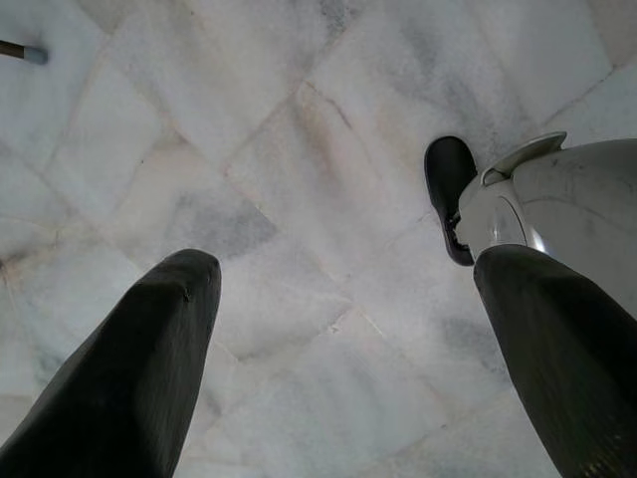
[request] camera to the spot at pixel <428, 403> distance pls
Measure in meters.
[reply] 0.695m
[request] Along the viewing direction, how far away is the spot at pixel <363, 59>, in meters?
[reply] 0.575m
[request] how far between the spot at pixel <614, 116> and the spot at pixel <363, 59>
Measure in meters.
[reply] 0.349m
[request] Camera-to-spot at pixel <5, 228> range, in meters?
[reply] 0.765m
[request] What is the Euclidean distance between the spot at pixel <89, 173> and the spot at pixel <428, 403>, in meters?
[reply] 0.713m
[request] Judging from the image, how far is the spot at pixel <264, 218> from the spot at pixel <5, 228>, in meters?
[reply] 0.522m
